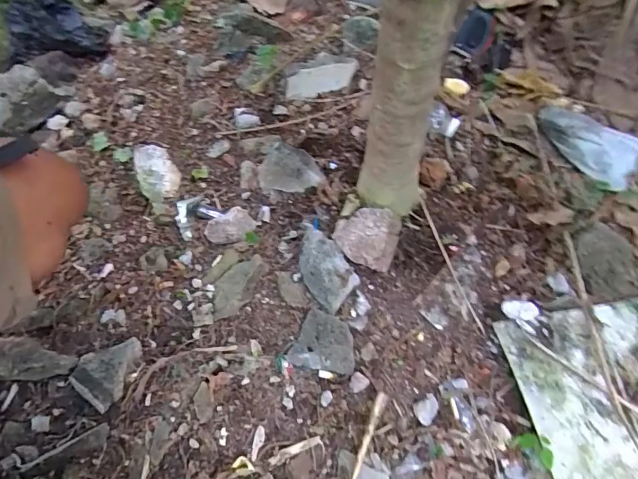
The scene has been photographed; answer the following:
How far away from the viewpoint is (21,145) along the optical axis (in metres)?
0.39

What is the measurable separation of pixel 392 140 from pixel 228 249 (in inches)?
11.33

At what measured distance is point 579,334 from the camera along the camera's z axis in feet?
1.88

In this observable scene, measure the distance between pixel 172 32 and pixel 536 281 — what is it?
0.82 meters

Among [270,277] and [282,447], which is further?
[270,277]

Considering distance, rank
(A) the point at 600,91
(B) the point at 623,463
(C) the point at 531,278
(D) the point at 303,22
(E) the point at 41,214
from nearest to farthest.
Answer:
1. (E) the point at 41,214
2. (B) the point at 623,463
3. (C) the point at 531,278
4. (A) the point at 600,91
5. (D) the point at 303,22

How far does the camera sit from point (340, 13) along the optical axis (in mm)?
857

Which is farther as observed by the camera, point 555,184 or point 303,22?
point 303,22

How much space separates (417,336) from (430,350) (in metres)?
0.03

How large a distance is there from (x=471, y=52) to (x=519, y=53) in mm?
103

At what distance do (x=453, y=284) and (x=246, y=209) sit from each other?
0.34 m

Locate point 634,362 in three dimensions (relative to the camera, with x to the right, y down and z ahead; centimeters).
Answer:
(41.5, 16.2, 55.0)

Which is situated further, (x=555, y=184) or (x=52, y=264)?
(x=555, y=184)

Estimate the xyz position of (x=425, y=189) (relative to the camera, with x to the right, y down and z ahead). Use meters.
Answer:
(0.174, -0.082, 0.685)

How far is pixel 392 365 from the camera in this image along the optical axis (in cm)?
58.0

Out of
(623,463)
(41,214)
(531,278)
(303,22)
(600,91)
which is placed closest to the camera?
(41,214)

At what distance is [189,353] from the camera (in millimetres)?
558

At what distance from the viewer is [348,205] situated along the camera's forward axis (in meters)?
0.66

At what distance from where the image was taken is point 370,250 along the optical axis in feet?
1.92

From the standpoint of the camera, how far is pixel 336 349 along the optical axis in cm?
56.4

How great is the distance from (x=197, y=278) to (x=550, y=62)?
0.75 m

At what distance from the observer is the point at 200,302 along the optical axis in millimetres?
591

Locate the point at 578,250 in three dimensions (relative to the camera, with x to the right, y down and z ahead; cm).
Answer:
(39.7, 1.7, 63.8)
